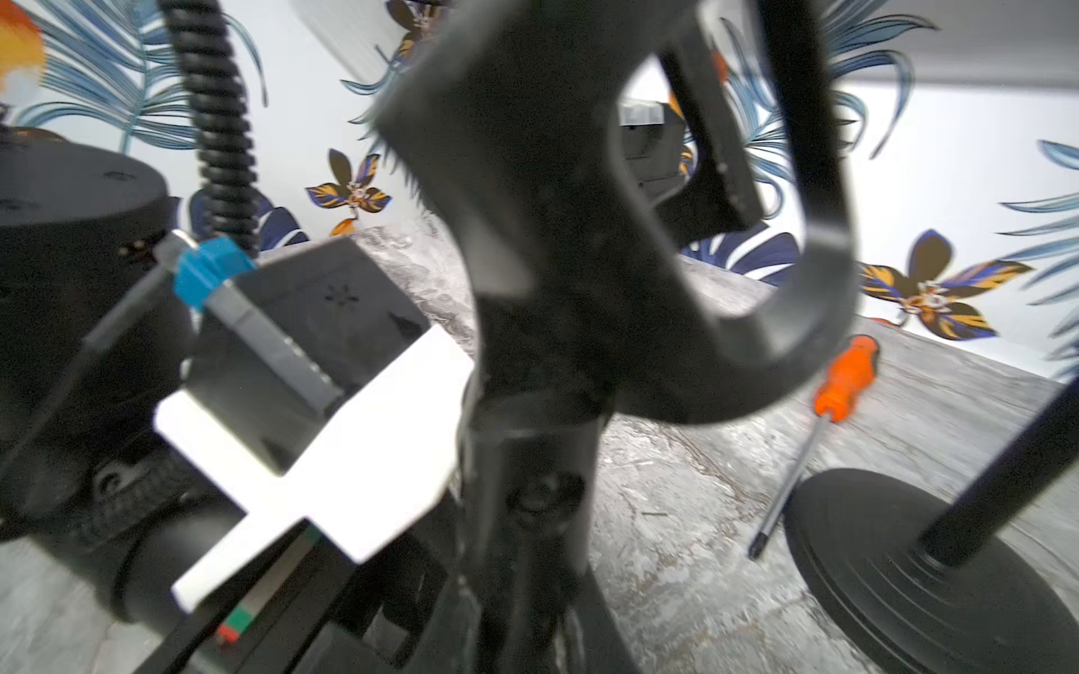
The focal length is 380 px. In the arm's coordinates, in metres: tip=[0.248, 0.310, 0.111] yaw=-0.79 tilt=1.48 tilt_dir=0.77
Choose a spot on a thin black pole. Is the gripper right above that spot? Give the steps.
Thin black pole: at (964, 520)
Where the gripper would land: below the picture
Error right in the picture ≈ 0.208 m
Error up in the picture ≈ 0.053 m
Picture right, in the arm's axes = (cos(yaw), sin(yaw)) = (cos(-0.79), sin(-0.79)) = (0.704, -0.710)
Picture up, in the arm's axes = (-sin(yaw), cos(yaw)) = (0.710, 0.704)
Move = error right * picture right + error up * picture up = 0.208 * (0.704, -0.710) + 0.053 * (0.710, 0.704) = (0.184, -0.110) m
Target = tip + move = (0.248, 0.310) + (0.184, -0.110) = (0.432, 0.200) m
Distance to move = sqrt(0.184^2 + (-0.110)^2) = 0.214 m
Lined up (within 0.02 m)? 0.214 >= 0.02, so no
